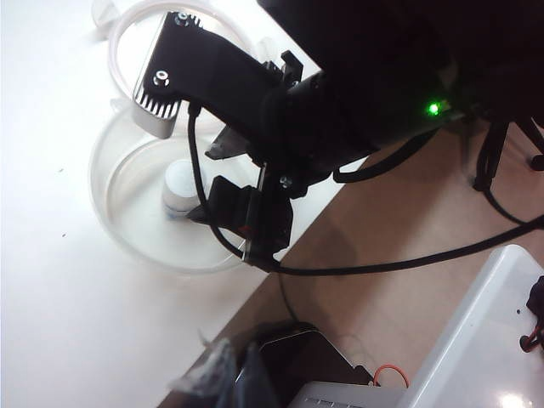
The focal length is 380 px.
1. Which is the more faraway one, point 373,190 or point 11,220? Answer in a sentence.
From the camera's viewpoint, the farther of point 373,190 and point 11,220 is point 373,190.
2. Give me the range from the camera to point 481,365. Roughly is fine. Answer in a sentence.
Relative to the camera, point 481,365 sits at a depth of 18 in.
3. How far does the camera sit from point 255,329? Roughly is fine. Answer in a sentence.
Seen from the camera, point 255,329 lies at a depth of 45 in.
4. In terms of distance from the camera, does point 161,296 exceed point 389,352? Yes or no?
No
5. In this picture, how far from the camera is point 340,368? Roughly is fine. Answer in a sentence.
Relative to the camera, point 340,368 sits at a depth of 45 in.
6. Work out how far point 481,365 is from point 255,329. Roughly is fine. Answer in a sentence.
The actual distance between point 481,365 and point 255,329 is close to 30 in.
7. What is the direct line distance between point 161,296 and point 11,220? Roughly is fine. Answer in a sentence.
A string stretched from point 161,296 to point 11,220 would measure 5 in.
